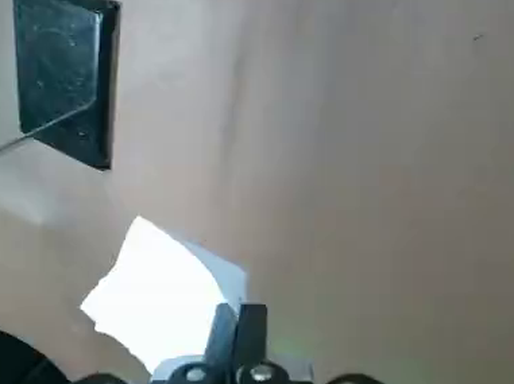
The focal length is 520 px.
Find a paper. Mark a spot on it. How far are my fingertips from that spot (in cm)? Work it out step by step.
Where the fingertips would meet: pixel (244, 327), depth: about 15.6 cm
Paper: pixel (162, 287), depth: about 17.3 cm
Ahead = object depth - fingertip depth = 17.3 - 15.6 = 1.7 cm
Right of the fingertips: about -2.8 cm
Down from the fingertips: about -0.7 cm
Straight-line distance = sqrt(ahead^2 + right^2 + down^2) = sqrt(1.7^2 + (-2.8)^2 + (-0.7)^2) = 3.3 cm
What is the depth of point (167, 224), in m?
0.630
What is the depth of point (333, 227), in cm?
52.9
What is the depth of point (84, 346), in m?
0.831
